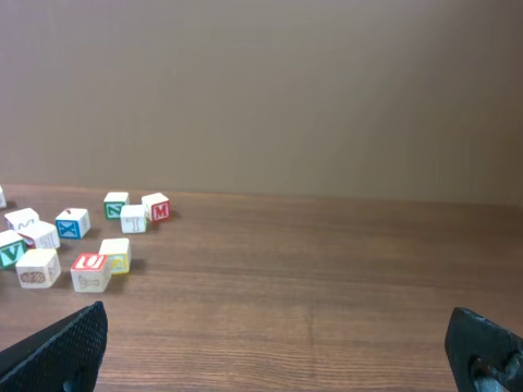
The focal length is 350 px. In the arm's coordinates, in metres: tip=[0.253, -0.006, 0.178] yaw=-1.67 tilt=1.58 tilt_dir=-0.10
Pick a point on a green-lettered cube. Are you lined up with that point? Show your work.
Green-lettered cube: at (4, 245)
Spot straight below the gripper: below the picture
Gap right in the picture ≈ -0.298 m
Gap up in the picture ≈ 0.264 m
Picture right, in the arm's axes = (cos(yaw), sin(yaw)) = (cos(-1.67), sin(-1.67)) = (-0.099, -0.995)
Picture up, in the arm's axes = (-sin(yaw), cos(yaw)) = (0.995, -0.099)
Move = gap right × picture right + gap up × picture up = -0.298 × (-0.099, -0.995) + 0.264 × (0.995, -0.099) = (0.292, 0.270) m
New position = tip + move = (0.253, -0.006) + (0.292, 0.270) = (0.545, 0.264) m
Length of the move = √(0.292² + 0.270²) = 0.398 m
Lined up (within 0.02 m)? 0.398 ≥ 0.02, so no
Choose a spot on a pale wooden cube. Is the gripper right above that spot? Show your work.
Pale wooden cube: at (38, 270)
Spot straight below the gripper: below the picture
Gap right in the picture ≈ -0.240 m
Gap up in the picture ≈ 0.231 m
Picture right, in the arm's axes = (cos(yaw), sin(yaw)) = (cos(-1.67), sin(-1.67)) = (-0.099, -0.995)
Picture up, in the arm's axes = (-sin(yaw), cos(yaw)) = (0.995, -0.099)
Move = gap right × picture right + gap up × picture up = -0.240 × (-0.099, -0.995) + 0.231 × (0.995, -0.099) = (0.254, 0.216) m
New position = tip + move = (0.253, -0.006) + (0.254, 0.216) = (0.507, 0.210) m
Length of the move = √(0.254² + 0.216²) = 0.333 m
Lined up (within 0.02 m)? 0.333 ≥ 0.02, so no
